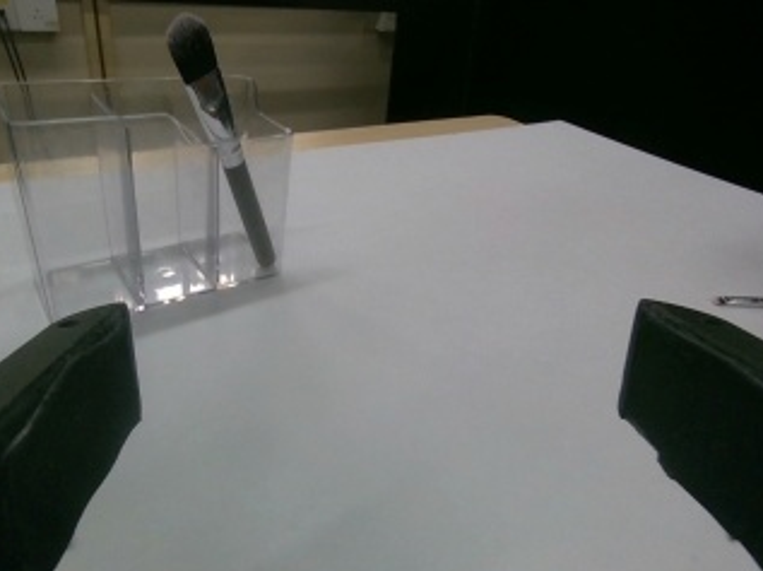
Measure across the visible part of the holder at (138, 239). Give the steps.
Physical size ≈ 12.5 cm
Opposite edges: (20, 201), (288, 172)
Size in the image = √((288 − 20)² + (201 − 172)²) = 270 px
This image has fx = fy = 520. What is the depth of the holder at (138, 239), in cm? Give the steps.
Distance from the camera = focal length × physical size ÷ size in the image = 520 × 12.5 ÷ 270 = 24.1 cm
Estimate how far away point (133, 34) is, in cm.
135.7
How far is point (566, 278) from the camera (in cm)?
34.8
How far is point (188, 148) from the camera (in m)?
0.237
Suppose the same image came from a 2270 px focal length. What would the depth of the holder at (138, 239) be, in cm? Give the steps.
Distance from the camera = focal length × physical size ÷ size in the image = 2270 × 12.5 ÷ 270 = 105.1 cm
